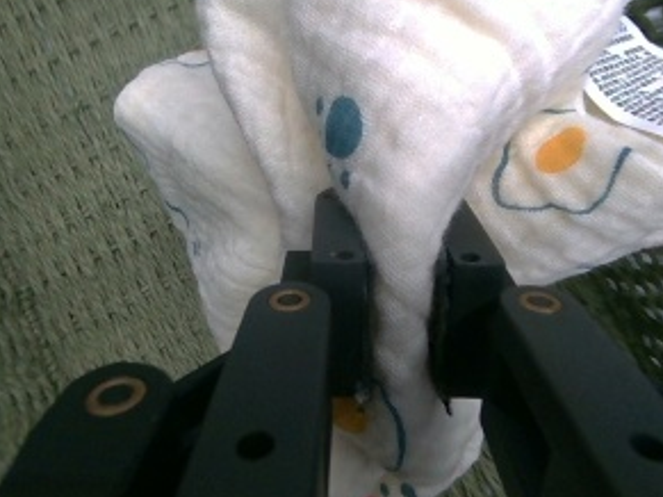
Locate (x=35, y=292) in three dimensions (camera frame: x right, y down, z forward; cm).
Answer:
(-13.3, 2.0, 22.6)

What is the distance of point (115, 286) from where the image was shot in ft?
0.748

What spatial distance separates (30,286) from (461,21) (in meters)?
0.219

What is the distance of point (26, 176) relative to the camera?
232 mm

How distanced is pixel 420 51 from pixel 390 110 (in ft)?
0.038

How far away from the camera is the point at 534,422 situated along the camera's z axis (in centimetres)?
7.1

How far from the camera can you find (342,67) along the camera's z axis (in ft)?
0.299

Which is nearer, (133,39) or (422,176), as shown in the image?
(422,176)

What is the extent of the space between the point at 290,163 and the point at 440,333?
52 millimetres

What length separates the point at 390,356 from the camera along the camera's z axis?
0.319 feet

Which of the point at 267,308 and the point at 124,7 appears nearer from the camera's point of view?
the point at 267,308

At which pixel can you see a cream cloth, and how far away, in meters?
(415, 103), 0.086 meters

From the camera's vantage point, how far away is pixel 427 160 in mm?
86

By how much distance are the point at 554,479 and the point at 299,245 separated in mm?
80

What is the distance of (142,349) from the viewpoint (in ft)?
0.739

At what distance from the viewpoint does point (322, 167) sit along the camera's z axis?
0.114 meters

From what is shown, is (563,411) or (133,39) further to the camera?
(133,39)

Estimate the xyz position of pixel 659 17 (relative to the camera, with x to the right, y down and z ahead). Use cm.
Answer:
(9.6, -6.8, 13.8)
